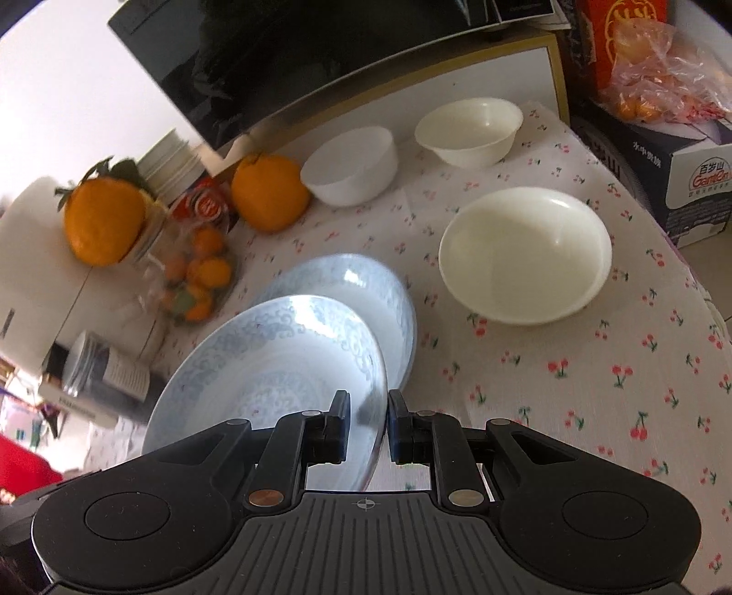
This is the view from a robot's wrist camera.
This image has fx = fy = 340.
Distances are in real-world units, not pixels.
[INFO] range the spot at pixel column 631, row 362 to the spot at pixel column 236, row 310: 34.9 centimetres.
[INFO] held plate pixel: column 275, row 366
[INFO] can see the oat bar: No.
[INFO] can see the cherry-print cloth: Yes.
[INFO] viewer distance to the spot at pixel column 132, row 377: 30.0 centimetres.
